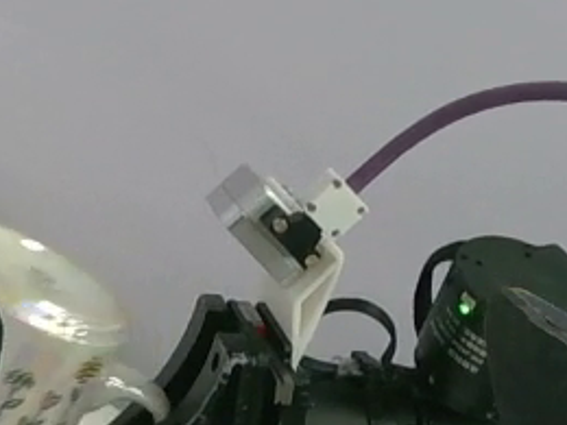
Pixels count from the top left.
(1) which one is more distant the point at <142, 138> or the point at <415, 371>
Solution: I'd go with the point at <142, 138>.
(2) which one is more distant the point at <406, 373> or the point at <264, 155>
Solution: I'd go with the point at <264, 155>.
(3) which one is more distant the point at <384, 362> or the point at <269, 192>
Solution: I'd go with the point at <384, 362>.
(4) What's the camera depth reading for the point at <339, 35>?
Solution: The point at <339, 35> sits about 28.4 in away.
